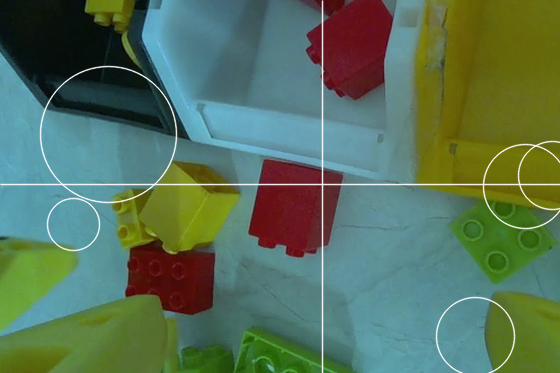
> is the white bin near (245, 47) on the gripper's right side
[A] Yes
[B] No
B
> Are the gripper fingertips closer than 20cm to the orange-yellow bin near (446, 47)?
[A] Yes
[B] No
A
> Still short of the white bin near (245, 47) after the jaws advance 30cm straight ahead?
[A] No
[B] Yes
A
